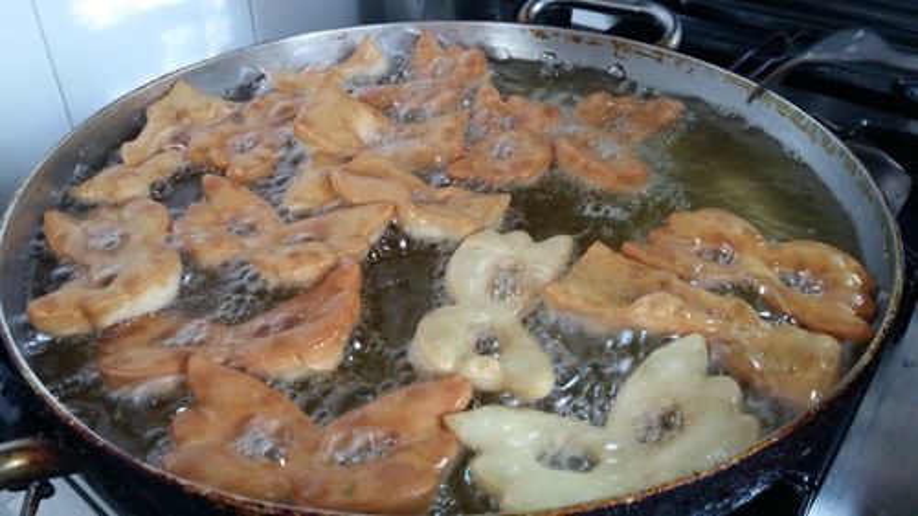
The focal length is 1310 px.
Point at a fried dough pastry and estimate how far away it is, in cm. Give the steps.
Pixel: (615, 452)
Opposite edges: (472, 471), (740, 404)
Apparent span = √((740 − 472)² + (471 − 404)²) = 276 px
True span ≈ 12.0 cm
Depth = focal length × true span / apparent span = 1310 × 12.0 / 276 = 57.0 cm
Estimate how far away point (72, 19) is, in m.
0.810
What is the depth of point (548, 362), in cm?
60.5
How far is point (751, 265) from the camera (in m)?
0.664
